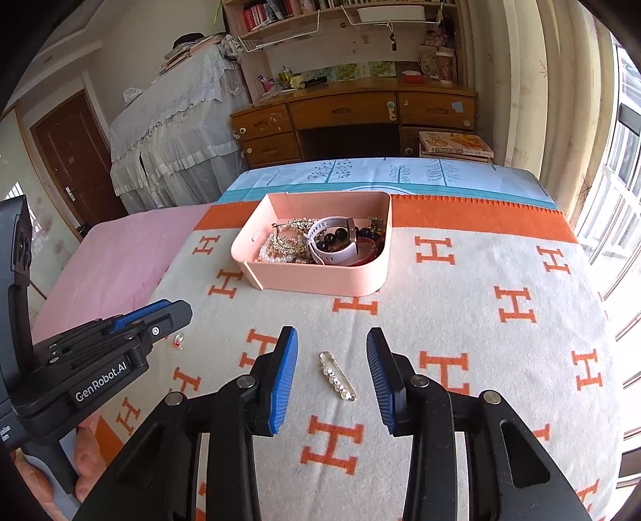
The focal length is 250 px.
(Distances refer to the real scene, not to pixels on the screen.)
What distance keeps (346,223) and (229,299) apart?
17.4 cm

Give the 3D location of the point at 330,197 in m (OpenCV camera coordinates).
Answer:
(-0.001, -0.104, 0.315)

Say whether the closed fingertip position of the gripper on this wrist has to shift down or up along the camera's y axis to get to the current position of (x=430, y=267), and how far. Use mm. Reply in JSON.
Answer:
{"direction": "up", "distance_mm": 46}

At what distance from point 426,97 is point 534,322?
982 millimetres

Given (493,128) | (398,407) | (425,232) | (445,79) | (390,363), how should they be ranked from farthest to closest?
(445,79) > (493,128) > (425,232) > (390,363) > (398,407)

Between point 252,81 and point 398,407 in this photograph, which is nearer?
point 398,407

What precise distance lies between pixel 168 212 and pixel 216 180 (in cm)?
55.3

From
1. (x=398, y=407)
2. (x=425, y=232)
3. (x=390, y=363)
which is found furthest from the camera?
(x=425, y=232)

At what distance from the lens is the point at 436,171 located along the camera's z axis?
391mm

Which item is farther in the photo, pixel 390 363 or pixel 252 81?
pixel 252 81

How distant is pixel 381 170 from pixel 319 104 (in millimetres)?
771

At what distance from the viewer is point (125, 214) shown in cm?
180.0

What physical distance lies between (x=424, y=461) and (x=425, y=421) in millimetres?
16

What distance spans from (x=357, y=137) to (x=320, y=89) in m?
0.336

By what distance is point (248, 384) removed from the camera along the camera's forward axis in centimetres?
7.4

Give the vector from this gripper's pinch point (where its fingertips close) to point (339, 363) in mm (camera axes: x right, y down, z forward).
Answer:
(6, 43, 85)

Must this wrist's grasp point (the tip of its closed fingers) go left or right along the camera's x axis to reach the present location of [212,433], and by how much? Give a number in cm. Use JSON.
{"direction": "left", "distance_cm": 3.4}

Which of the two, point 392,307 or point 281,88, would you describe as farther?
point 281,88

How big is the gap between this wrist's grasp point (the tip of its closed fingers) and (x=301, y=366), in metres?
0.106

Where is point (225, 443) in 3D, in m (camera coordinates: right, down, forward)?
(-0.028, 0.044, 0.049)

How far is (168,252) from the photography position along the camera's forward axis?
63.4 cm

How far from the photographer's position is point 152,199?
4.744 ft

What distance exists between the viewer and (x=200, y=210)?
2.436 feet

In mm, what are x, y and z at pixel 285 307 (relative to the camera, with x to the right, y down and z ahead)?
(-50, 35, 266)

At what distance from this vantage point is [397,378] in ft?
0.274

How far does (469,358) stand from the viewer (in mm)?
188

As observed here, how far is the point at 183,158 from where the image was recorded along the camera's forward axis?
1178 mm
